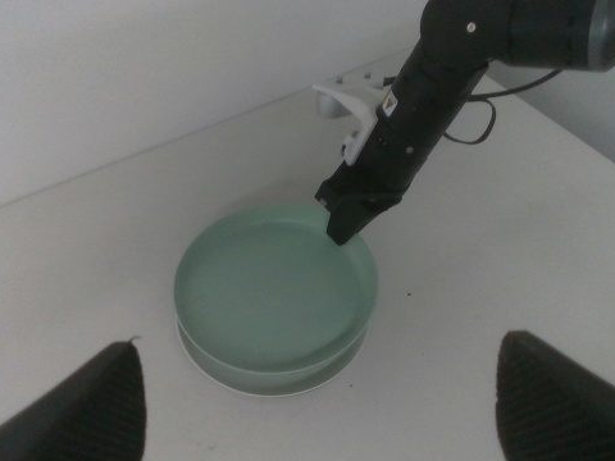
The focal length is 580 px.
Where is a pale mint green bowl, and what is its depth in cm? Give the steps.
Pixel: (277, 290)
Opposite edges: (174, 300), (374, 300)
Size in the image = 374 - 174 = 200 px
Physical size ~ 19.0 cm
Distance = focal length * physical size / size in the image = 580 * 19.0 / 200 = 55.1 cm
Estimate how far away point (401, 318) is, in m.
0.577
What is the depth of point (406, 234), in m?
0.643
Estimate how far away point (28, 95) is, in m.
0.578
